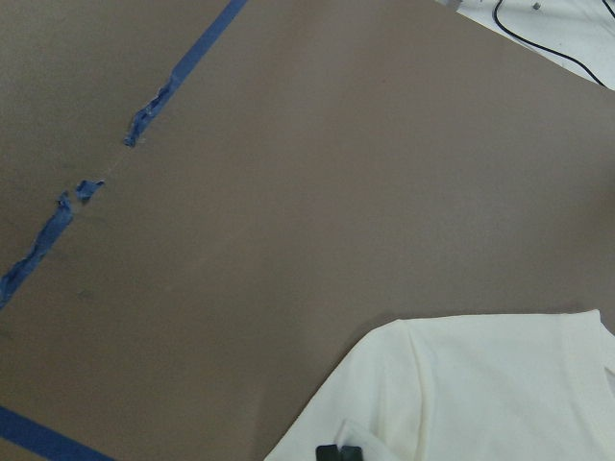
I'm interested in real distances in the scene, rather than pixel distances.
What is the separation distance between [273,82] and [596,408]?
27.9 centimetres

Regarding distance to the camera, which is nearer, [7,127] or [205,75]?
[7,127]

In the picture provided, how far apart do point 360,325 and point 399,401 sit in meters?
0.043

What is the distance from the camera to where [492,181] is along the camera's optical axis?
12.17 inches

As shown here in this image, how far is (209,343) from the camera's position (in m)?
0.218

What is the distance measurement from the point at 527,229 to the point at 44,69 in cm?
31.6

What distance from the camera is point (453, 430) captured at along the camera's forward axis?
0.749 ft

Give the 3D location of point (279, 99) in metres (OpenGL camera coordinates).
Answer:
(-0.019, 0.088, -0.293)

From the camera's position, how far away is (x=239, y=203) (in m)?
0.255

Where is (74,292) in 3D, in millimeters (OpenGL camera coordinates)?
(-112, -28, -213)

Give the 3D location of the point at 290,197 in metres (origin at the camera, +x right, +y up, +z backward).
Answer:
(-0.010, 0.021, -0.264)

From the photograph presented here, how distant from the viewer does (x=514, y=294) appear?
274 mm

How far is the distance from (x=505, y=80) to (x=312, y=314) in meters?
0.258

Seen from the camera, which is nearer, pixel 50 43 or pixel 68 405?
pixel 68 405

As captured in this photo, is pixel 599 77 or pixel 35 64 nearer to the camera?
pixel 35 64

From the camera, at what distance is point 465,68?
0.352 m

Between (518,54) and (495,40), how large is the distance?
0.074 feet

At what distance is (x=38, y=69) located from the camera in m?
0.259

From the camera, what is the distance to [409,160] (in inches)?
11.75

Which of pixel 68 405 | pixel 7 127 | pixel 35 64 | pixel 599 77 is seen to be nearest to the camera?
pixel 68 405

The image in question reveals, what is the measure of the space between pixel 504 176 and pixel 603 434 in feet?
0.553

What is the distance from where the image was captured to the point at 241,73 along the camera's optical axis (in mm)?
295

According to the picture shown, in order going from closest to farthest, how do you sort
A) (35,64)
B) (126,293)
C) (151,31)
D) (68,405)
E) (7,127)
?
(68,405) < (126,293) < (7,127) < (35,64) < (151,31)
